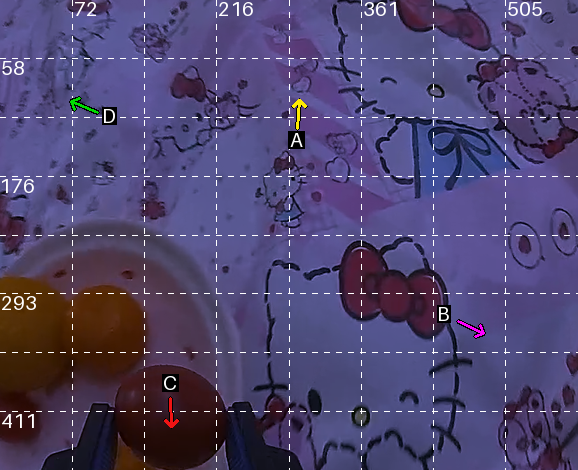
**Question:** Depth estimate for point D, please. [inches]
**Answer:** around 10.7 inches

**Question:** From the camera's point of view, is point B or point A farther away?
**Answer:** point A

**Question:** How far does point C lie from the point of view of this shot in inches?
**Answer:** around 4.1 inches

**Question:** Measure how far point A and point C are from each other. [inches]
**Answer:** around 6.7 inches

